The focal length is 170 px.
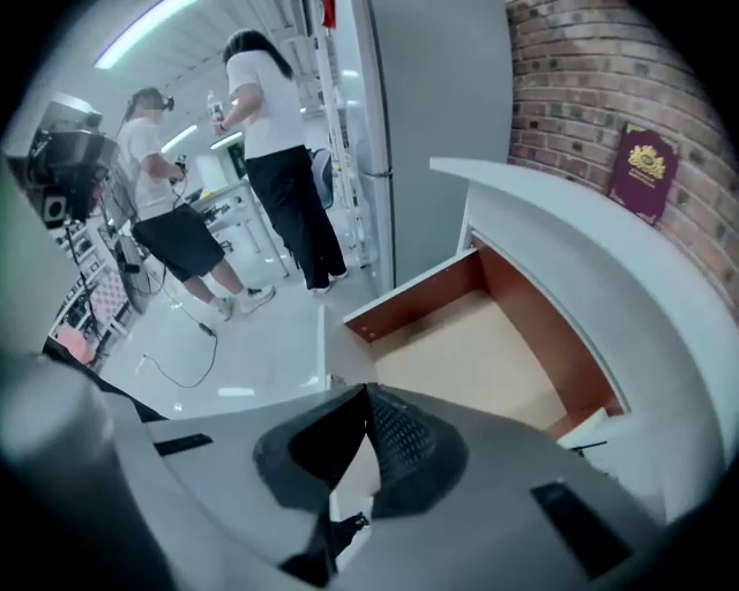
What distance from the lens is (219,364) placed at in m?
0.840

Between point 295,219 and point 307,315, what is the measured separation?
0.567 m

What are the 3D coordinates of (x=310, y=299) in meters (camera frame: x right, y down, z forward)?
(-0.395, 0.019, 1.147)

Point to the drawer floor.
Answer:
(486,345)

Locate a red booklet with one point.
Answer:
[643, 173]

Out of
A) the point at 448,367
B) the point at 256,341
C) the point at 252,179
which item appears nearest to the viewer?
the point at 448,367

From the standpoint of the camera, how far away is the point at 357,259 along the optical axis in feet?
4.460

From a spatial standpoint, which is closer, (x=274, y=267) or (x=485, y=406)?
(x=485, y=406)

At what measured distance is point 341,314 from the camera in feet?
3.384

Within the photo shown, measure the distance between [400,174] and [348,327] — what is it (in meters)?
0.478

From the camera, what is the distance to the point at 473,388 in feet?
0.735

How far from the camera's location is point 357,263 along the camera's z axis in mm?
1328

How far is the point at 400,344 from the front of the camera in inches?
13.42

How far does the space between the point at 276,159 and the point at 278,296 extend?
0.901 meters

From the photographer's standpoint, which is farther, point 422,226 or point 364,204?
point 364,204

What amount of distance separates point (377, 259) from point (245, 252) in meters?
1.909

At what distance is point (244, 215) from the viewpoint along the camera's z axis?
3.231ft

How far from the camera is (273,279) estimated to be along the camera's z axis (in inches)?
53.42

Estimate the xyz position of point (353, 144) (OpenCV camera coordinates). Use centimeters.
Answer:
(-6.1, -64.5, 60.0)
